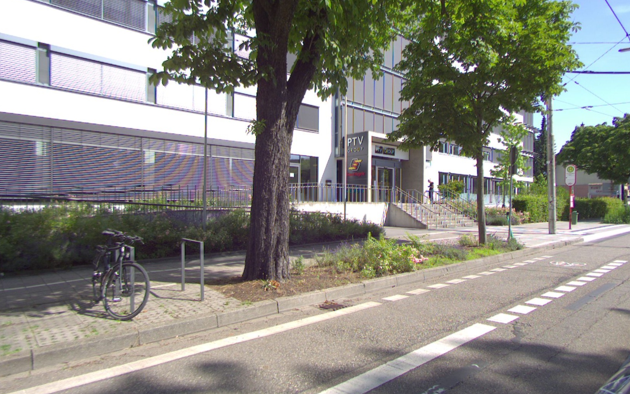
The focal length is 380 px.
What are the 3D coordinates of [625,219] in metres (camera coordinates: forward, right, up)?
(27.94, 22.18, -1.56)

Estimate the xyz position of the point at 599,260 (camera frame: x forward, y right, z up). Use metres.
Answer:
(10.42, 7.59, -1.61)

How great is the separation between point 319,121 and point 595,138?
87.9 feet

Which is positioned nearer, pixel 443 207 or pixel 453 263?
pixel 453 263

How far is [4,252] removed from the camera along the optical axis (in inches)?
292

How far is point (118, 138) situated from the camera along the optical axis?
16.1 meters

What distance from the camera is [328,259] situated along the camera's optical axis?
27.7 feet

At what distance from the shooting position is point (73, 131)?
49.0ft

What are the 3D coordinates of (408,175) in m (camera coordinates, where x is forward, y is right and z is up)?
(27.74, 6.75, 1.48)

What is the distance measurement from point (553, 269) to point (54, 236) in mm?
11391

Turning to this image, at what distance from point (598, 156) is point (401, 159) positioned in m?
19.4

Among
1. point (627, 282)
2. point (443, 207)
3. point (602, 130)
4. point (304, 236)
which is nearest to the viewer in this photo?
point (627, 282)

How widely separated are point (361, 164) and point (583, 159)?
1159 inches

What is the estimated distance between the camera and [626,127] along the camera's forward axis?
3115 cm

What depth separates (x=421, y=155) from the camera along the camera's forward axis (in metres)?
27.1

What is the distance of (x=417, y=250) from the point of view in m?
9.52

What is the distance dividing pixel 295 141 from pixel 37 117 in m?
12.6

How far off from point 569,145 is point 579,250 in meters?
28.5

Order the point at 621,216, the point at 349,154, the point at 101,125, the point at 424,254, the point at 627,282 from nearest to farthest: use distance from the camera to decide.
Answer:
the point at 627,282 < the point at 424,254 < the point at 101,125 < the point at 349,154 < the point at 621,216

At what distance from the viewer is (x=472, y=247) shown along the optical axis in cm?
1219

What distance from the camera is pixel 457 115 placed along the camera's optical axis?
38.1 feet

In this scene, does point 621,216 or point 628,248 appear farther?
point 621,216
